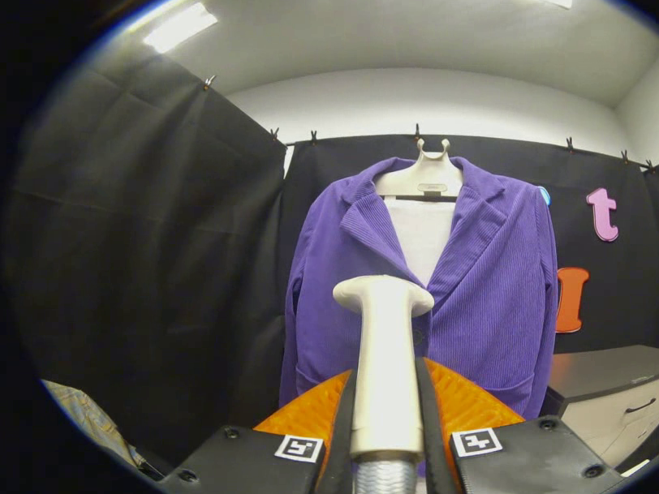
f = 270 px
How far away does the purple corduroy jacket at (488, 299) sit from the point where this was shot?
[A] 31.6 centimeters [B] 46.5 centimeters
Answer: A
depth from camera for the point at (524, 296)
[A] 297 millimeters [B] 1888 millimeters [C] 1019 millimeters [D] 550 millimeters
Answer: A
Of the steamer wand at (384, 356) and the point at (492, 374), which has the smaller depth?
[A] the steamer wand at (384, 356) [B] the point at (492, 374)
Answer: A
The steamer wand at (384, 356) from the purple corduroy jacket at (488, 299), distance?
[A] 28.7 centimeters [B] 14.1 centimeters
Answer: A
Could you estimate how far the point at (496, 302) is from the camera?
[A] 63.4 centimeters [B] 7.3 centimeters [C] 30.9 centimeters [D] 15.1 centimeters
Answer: C
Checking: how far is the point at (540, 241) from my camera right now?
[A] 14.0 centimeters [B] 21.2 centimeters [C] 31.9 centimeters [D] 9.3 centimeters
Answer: C
